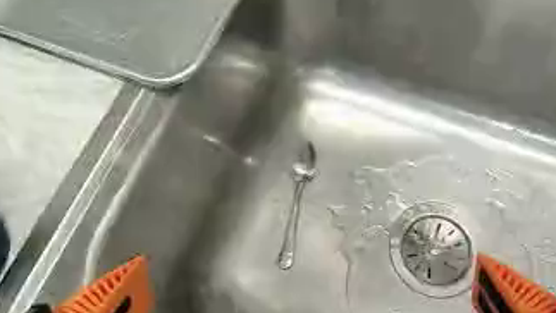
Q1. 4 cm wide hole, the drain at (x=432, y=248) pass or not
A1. No

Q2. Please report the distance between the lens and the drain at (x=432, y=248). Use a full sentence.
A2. The drain at (x=432, y=248) sits 19.8 in from the camera.

